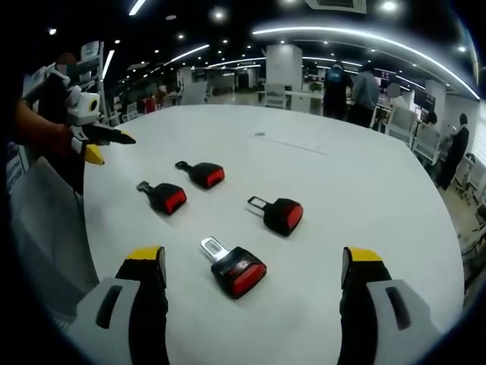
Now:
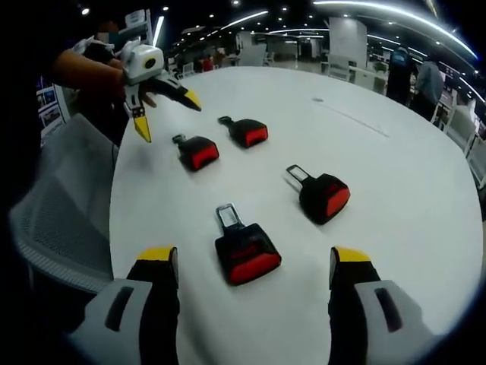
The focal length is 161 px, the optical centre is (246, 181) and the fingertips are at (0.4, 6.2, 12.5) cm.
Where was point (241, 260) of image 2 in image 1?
[237, 274]
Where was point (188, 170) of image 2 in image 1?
[163, 215]
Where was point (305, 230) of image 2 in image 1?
[275, 243]
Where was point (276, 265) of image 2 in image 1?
[264, 273]
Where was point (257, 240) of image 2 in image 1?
[244, 257]
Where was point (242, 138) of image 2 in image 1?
[203, 181]
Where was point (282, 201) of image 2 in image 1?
[250, 227]
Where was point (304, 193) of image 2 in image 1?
[267, 216]
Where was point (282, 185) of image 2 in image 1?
[247, 214]
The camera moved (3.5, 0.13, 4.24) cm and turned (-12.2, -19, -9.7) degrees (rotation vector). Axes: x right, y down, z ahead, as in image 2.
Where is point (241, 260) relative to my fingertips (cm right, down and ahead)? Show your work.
Same point in image 1: (237, 274)
Lens distortion: too large to triangulate
Depth ≈ 12.6 cm
Right of the camera ≈ -0.5 cm
Down from the camera ≈ 6.8 cm
From the fingertips = (right, down, depth) − fingertips = (-0.5, 6.8, 12.6) − (0.4, 6.2, 12.5) = (-0.9, 0.6, 0.1) cm
Is that point where the fingertips would close? yes
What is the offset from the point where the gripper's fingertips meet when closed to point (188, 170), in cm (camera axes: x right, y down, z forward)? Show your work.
Same point in image 1: (163, 215)
Lens distortion: too large to triangulate
Depth ≈ 25.9 cm
Right of the camera ≈ -9.8 cm
Down from the camera ≈ -1.8 cm
From the fingertips = (right, down, depth) − fingertips = (-9.8, -1.8, 25.9) − (0.4, 6.2, 12.5) = (-10.2, -8.0, 13.4) cm
Is that point where the fingertips would close? no
